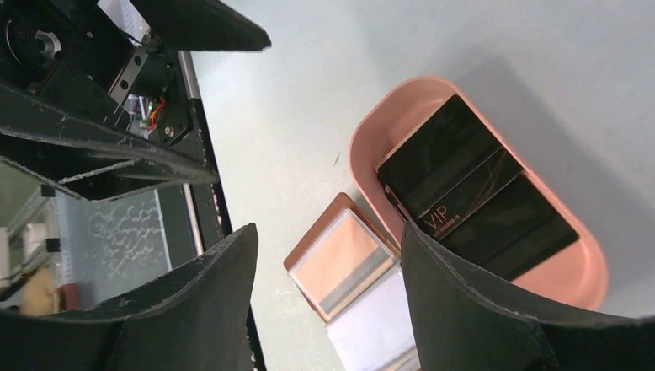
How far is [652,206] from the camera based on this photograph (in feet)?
0.690

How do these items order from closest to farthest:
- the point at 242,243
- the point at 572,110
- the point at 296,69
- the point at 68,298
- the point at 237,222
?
the point at 242,243, the point at 572,110, the point at 296,69, the point at 237,222, the point at 68,298

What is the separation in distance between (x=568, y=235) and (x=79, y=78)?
303 mm

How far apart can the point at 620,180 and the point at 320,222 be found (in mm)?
221

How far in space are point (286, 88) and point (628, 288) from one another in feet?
1.098

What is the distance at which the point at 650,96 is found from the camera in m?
0.215

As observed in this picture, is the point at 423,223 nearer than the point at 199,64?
Yes

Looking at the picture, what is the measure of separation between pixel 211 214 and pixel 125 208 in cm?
22.3

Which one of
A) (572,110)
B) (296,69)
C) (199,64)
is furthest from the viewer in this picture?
(199,64)

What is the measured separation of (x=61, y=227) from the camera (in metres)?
0.753

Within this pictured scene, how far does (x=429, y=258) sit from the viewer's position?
10.7 cm

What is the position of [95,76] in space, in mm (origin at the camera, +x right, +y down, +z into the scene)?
(-137, -64, 215)

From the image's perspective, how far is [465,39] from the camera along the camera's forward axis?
0.283 m

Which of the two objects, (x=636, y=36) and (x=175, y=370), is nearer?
(x=175, y=370)

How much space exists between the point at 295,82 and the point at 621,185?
0.294m

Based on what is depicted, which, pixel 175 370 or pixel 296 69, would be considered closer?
pixel 175 370

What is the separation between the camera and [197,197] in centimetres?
47.8

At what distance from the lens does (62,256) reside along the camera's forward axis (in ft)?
2.427

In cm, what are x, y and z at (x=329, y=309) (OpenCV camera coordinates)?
(0.2, 11.1, 32.5)

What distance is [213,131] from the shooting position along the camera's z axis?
46.8 centimetres

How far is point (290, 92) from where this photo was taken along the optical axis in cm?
39.2

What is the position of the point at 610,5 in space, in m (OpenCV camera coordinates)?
(0.181, -0.115, 0.229)

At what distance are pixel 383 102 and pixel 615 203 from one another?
0.539 ft
